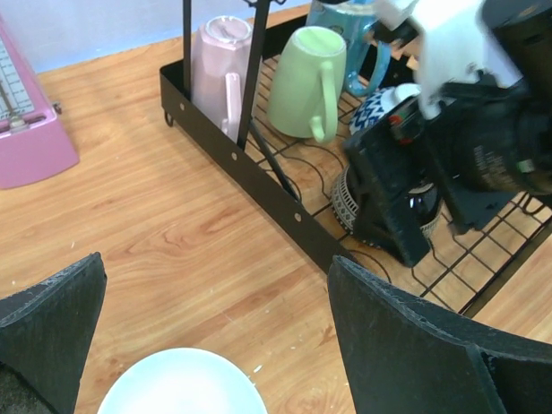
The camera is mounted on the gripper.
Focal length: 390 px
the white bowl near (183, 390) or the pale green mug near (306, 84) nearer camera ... the white bowl
